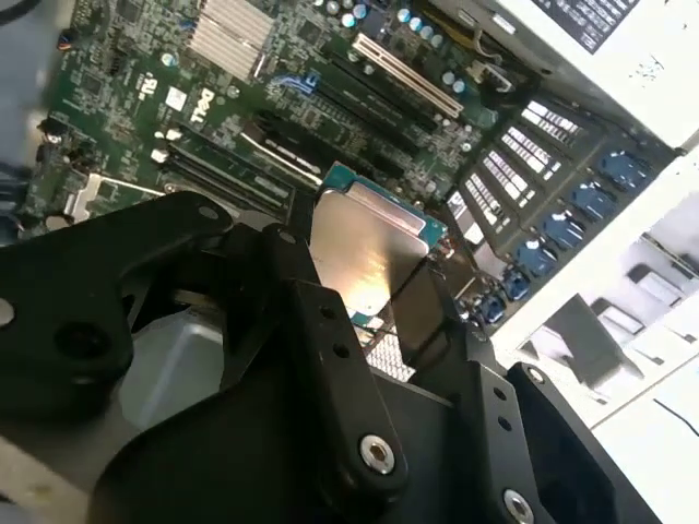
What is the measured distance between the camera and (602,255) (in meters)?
0.202

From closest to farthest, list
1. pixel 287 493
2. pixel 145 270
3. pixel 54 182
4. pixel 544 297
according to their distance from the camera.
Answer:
pixel 287 493 → pixel 145 270 → pixel 544 297 → pixel 54 182

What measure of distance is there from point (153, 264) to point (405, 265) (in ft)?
0.288

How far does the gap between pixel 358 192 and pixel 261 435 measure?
8.7 centimetres

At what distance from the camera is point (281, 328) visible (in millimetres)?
86

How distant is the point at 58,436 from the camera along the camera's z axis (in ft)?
0.184

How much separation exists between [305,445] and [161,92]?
309mm

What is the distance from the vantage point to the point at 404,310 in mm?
148

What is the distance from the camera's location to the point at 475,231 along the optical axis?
28.6cm

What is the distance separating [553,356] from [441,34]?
353 millimetres

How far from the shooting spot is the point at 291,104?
31.0cm

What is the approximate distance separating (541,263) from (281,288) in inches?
7.37

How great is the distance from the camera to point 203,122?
1.038 ft

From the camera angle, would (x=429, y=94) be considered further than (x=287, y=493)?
Yes

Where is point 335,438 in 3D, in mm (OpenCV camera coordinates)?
(-2, 25, 61)

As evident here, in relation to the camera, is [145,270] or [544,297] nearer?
[145,270]

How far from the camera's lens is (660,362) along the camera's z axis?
483mm

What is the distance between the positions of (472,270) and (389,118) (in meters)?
0.129

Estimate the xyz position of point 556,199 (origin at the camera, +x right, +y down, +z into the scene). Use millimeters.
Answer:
(112, -33, 232)

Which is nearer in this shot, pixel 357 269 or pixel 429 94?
pixel 357 269

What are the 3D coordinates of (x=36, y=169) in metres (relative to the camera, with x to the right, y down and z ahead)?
(-0.244, -0.072, 0.334)

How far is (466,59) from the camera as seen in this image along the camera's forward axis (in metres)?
0.294

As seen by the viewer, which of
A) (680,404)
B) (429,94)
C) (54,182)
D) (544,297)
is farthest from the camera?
(680,404)
